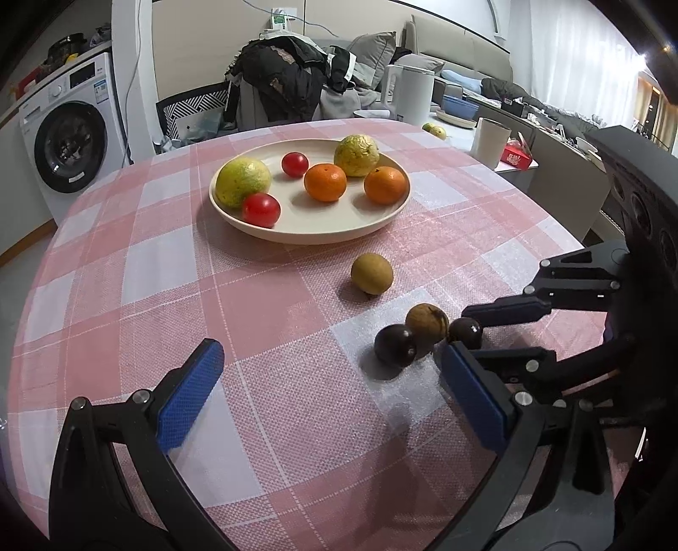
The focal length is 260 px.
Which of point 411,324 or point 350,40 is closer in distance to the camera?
point 411,324

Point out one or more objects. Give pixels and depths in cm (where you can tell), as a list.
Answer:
- tan fruit (372, 274): 16.2 cm
- white kettle (409, 96): 71.9 cm
- cream plate (322, 229)
- brownish fruit (427, 323): 13.8 cm
- cup (490, 142): 54.2 cm
- washing machine (68, 140)

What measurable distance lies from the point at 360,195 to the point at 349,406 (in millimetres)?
200

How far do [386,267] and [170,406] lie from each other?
0.14 metres

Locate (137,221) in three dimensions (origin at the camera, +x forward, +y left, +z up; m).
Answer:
(0.228, 0.217, 0.049)

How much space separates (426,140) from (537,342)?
1.355 feet

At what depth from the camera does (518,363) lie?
0.10m

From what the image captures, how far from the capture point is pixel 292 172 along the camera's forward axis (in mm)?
269

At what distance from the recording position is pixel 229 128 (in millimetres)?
1452

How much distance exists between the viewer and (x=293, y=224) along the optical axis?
220 mm

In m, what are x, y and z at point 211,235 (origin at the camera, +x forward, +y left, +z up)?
(0.214, 0.108, 0.027)

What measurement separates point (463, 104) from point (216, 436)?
1.25 meters

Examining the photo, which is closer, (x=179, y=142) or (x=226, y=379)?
(x=226, y=379)

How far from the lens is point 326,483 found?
0.09 m

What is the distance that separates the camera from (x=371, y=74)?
1.20m

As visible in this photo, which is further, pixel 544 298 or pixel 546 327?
pixel 546 327

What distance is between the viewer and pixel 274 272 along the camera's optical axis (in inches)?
7.40

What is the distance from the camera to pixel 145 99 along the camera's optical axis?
2.811ft
